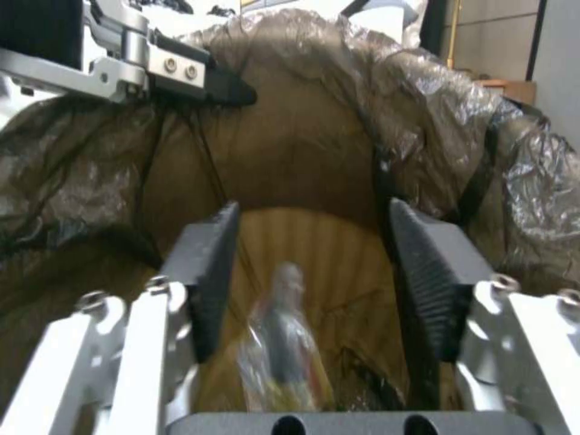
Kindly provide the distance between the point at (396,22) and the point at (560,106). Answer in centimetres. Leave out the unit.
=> 72.4
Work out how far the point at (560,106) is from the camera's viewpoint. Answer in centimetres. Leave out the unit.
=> 114.3
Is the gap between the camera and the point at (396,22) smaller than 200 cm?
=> Yes
